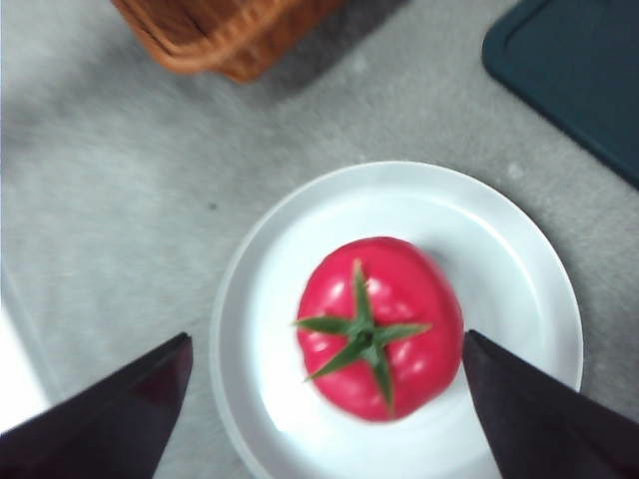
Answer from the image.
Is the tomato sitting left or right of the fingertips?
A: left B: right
B

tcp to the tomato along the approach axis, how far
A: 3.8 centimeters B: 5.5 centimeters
B

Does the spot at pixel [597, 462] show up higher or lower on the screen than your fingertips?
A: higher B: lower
B

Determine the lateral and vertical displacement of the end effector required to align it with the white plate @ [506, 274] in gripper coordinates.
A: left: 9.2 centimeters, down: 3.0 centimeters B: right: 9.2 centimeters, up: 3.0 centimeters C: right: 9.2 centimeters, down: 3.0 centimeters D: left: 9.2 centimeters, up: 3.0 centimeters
C

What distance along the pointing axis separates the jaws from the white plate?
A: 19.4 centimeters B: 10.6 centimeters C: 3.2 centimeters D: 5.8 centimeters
B

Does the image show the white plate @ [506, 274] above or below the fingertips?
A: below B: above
B

